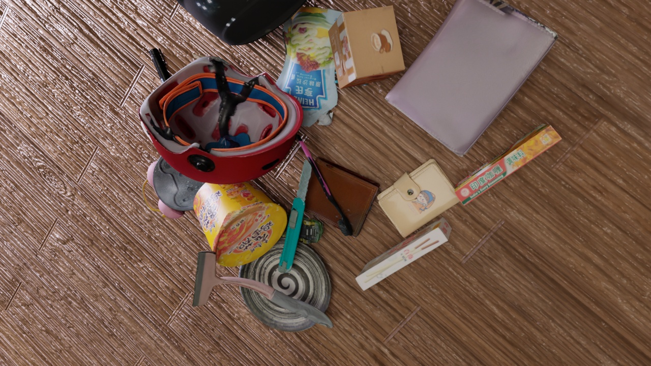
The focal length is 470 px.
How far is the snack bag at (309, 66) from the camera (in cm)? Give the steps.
Edge pixels: (310, 6), (305, 127)
Real size ≈ 19.8 cm
Size in the image = √((310 − 305)² + (127 − 6)²) = 121 px
Depth = focal length × real size / size in the image = 470 × 19.8 / 121 = 76.9 cm
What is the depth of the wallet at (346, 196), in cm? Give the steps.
Edge pixels: (308, 182), (368, 212)
Real size ≈ 11.3 cm
Size in the image = √((368 − 308)² + (212 − 182)²) = 67 px
Depth = focal length × real size / size in the image = 470 × 11.3 / 67 = 79.3 cm
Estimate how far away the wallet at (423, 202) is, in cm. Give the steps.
Edge pixels: (387, 217), (447, 177)
Real size ≈ 11.6 cm
Size in the image = √((447 − 387)² + (217 − 177)²) = 72 px
Depth = focal length × real size / size in the image = 470 × 11.6 / 72 = 75.7 cm
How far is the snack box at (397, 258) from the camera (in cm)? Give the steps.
Edge pixels: (356, 282), (450, 226)
Real size ≈ 17.2 cm
Size in the image = √((450 − 356)² + (282 − 226)²) = 109 px
Depth = focal length × real size / size in the image = 470 × 17.2 / 109 = 74.2 cm
